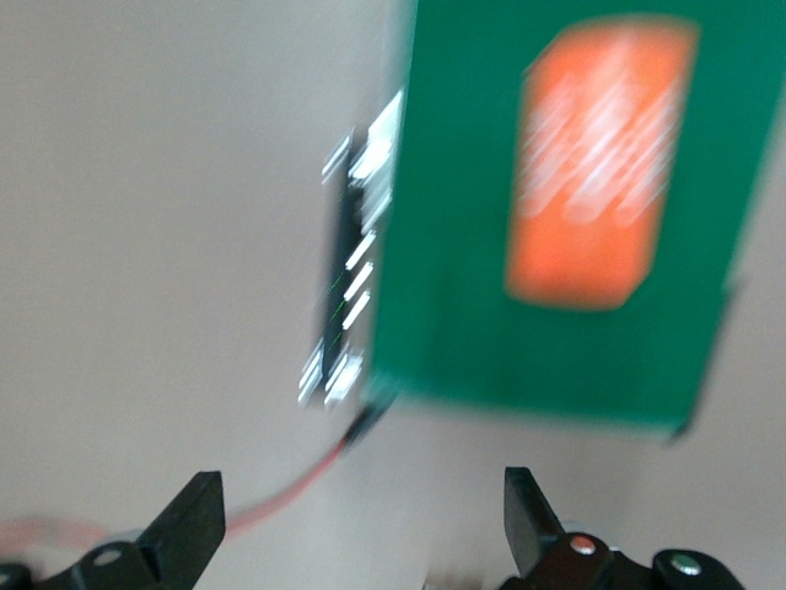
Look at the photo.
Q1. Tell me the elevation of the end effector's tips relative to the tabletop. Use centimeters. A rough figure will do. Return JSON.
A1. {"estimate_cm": 13}

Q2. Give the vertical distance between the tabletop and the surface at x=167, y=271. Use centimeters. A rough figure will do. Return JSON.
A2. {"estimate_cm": 0}

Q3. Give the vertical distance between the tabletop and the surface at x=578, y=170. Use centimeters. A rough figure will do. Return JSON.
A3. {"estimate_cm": 7}

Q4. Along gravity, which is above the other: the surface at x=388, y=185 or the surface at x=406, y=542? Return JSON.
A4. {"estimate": "surface at x=388, y=185"}

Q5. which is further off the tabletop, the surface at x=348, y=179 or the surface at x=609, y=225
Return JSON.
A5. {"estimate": "surface at x=609, y=225"}

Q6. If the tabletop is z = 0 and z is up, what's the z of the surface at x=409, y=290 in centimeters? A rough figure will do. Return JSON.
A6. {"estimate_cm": 7}

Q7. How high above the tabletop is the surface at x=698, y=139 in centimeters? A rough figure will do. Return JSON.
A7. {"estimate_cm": 7}

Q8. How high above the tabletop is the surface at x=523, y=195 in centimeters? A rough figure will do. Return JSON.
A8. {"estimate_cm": 7}

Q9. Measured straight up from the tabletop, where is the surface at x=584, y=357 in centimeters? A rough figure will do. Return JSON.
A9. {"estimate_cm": 7}

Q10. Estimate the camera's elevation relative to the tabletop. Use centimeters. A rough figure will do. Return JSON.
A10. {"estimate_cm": 27}

